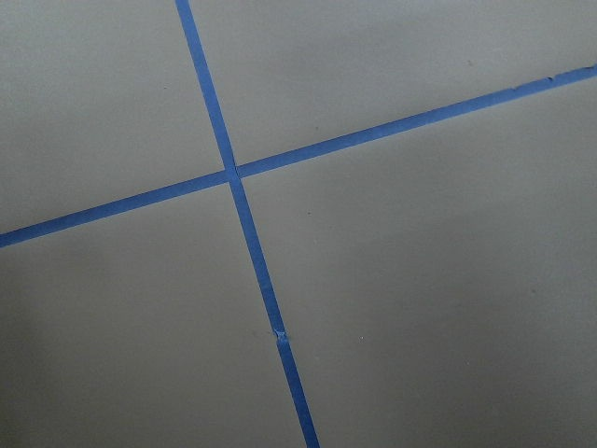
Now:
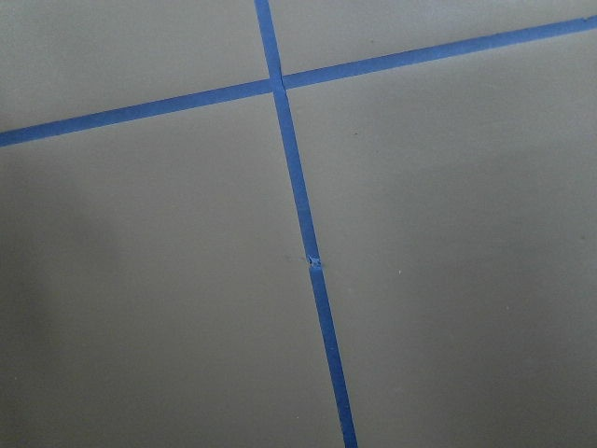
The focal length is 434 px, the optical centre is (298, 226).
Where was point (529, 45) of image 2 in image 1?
[463, 117]
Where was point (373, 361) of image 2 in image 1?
[344, 424]
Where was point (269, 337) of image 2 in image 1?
[243, 409]
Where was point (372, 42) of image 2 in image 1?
[317, 128]
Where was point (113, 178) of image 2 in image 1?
[87, 273]
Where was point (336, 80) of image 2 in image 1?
[286, 166]
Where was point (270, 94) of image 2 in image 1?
[227, 184]
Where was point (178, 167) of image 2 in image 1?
[147, 258]
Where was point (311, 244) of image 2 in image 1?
[276, 318]
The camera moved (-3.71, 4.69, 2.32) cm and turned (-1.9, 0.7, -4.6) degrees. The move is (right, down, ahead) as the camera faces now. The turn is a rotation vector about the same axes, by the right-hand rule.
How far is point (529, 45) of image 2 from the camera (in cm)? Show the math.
Same point in image 1: (463, 117)
Lens distortion: small
With the camera's turn undone = (463, 117) rotated by (1.9, -0.7, 4.6) degrees = (467, 116)
Shift in y = 116 - 45 = 71 px
Pixels from centre = 116 - 226 = -110 px
Depth = (focal length * move down - pixels from centre * move ahead) / shift = (434 * 4.69 - (-110) * 2.32) / 71 = (2035.46 - (-255.2)) / 71 = 2290.66 / 71 = 32.3 cm
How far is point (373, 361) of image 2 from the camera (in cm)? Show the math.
Same point in image 1: (344, 424)
Lens distortion: small
With the camera's turn undone = (344, 424) rotated by (1.9, -0.7, 4.6) degrees = (323, 409)
Shift in x = 323 - 373 = -50 px
Pixels from centre = 323 - 298 = 25 px
Depth = (focal length * move right - pixels from centre * move ahead) / shift = (434 * (-3.71) - 25 * 2.32) / (-50) = (-1610.14 - 58) / (-50) = -1668.14 / (-50) = 33.4 cm
